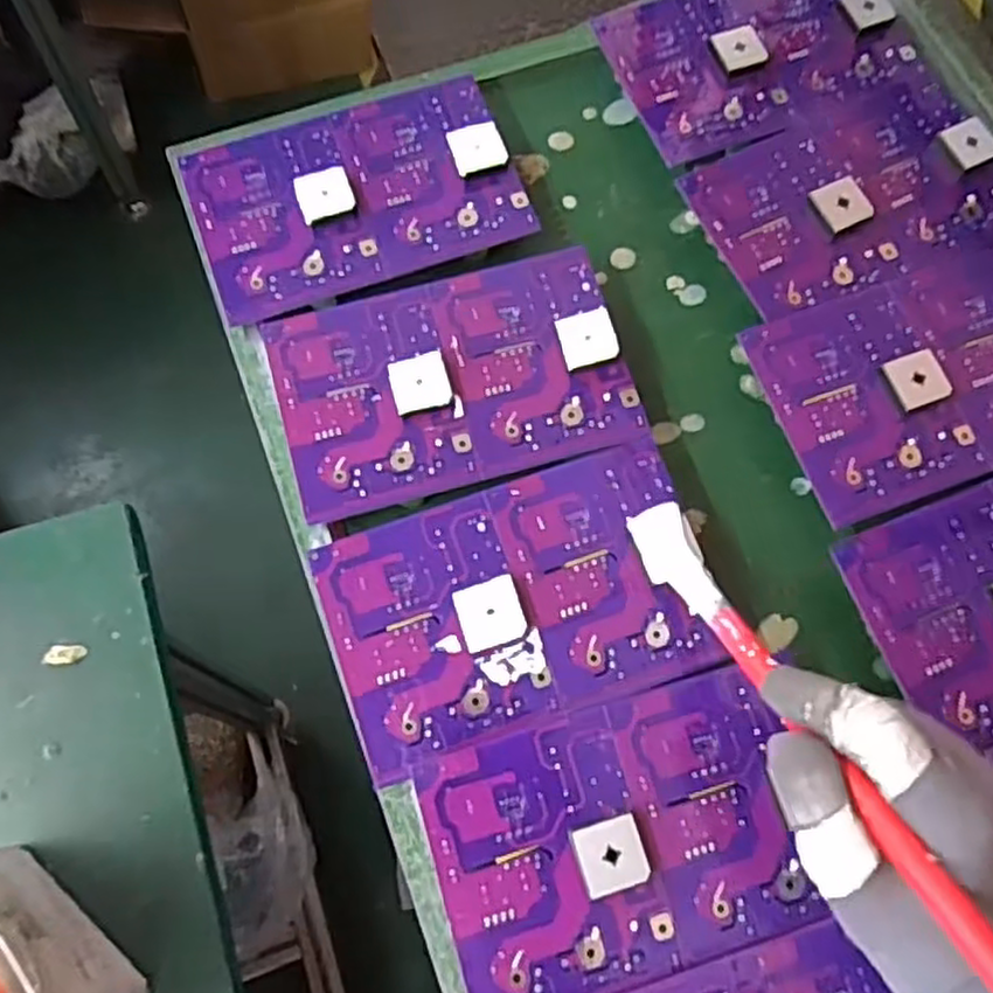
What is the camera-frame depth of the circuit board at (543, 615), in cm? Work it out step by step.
Edge pixels: (323, 615), (676, 496)
Real size across the view ~ 19.4 cm
Size in pixels = sqrt((676 - 323)**2 + (615 - 496)**2) = 373 px
Focal length ~ 830 px
Depth = focal length * real size / size in pixels = 830 * 19.4 / 373 = 43.2 cm
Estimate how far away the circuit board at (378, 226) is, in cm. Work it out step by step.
Edge pixels: (209, 271), (517, 173)
Real size across the view ~ 20.1 cm
Size in pixels = sqrt((517 - 209)**2 + (271 - 173)**2) = 323 px
Depth = focal length * real size / size in pixels = 830 * 20.1 / 323 = 51.7 cm
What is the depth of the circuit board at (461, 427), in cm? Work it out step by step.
Edge pixels: (288, 452), (626, 366)
Real size across the view ~ 20.0 cm
Size in pixels = sqrt((626 - 288)**2 + (452 - 366)**2) = 349 px
Depth = focal length * real size / size in pixels = 830 * 20.0 / 349 = 47.6 cm
